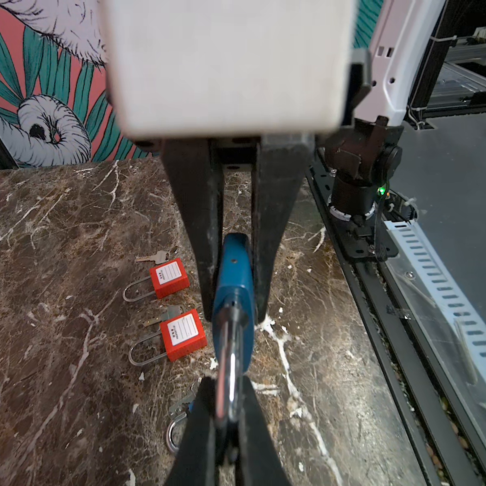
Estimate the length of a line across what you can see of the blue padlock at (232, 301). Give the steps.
Physical size ≈ 1.6 cm
Opposite edges: (213, 301), (254, 301)
Size in pixels = 254 - 213 = 41 px
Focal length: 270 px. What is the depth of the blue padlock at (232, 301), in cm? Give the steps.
Depth = focal length * physical size / size in pixels = 270 * 1.6 / 41 = 10.5 cm
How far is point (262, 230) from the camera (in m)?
0.109
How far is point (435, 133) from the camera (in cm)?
59.6
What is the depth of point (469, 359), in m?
0.275
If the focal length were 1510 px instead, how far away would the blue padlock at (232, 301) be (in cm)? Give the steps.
Depth = focal length * physical size / size in pixels = 1510 * 1.6 / 41 = 58.9 cm
